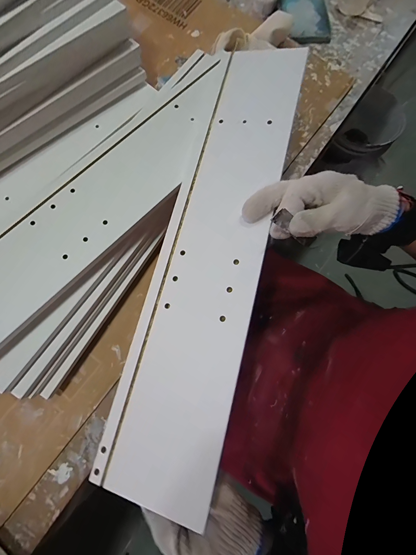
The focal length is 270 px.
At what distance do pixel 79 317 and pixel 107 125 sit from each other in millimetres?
328

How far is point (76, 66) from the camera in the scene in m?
0.412

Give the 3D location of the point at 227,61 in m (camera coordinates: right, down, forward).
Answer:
(0.028, -0.308, 0.381)

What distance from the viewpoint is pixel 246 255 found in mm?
293

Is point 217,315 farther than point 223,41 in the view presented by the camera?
No

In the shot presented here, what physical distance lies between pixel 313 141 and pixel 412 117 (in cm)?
153.4

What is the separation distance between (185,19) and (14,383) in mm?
693

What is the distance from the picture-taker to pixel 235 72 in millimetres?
370

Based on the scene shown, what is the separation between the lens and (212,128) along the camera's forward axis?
1.160ft

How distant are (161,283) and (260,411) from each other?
20.4cm

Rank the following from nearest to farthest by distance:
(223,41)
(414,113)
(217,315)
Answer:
(217,315)
(223,41)
(414,113)

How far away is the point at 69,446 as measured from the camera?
1.157 feet

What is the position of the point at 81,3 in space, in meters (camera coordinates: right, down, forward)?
(-0.177, -0.383, 0.372)

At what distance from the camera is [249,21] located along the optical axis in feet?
1.728

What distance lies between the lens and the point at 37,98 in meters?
0.399

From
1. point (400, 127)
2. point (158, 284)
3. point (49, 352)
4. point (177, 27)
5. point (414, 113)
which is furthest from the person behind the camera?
point (414, 113)

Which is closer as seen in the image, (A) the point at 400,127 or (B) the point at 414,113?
(A) the point at 400,127

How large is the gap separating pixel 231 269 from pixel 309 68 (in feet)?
1.541

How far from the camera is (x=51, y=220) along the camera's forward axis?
0.338 metres

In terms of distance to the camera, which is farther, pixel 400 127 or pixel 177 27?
pixel 400 127

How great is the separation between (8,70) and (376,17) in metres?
0.695

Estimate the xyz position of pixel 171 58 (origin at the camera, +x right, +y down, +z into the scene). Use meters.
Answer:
(-0.069, -0.418, 0.510)

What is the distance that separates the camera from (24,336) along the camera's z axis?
1.086 ft
